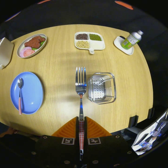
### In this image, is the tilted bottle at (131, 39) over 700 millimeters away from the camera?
no

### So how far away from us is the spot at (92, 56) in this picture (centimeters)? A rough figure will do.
about 33 centimeters

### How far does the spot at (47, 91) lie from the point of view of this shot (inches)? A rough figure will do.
about 12 inches

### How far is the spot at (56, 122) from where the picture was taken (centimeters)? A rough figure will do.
about 28 centimeters

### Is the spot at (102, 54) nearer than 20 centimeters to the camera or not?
no

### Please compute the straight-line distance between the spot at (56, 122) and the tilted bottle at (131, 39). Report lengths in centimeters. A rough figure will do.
about 58 centimeters

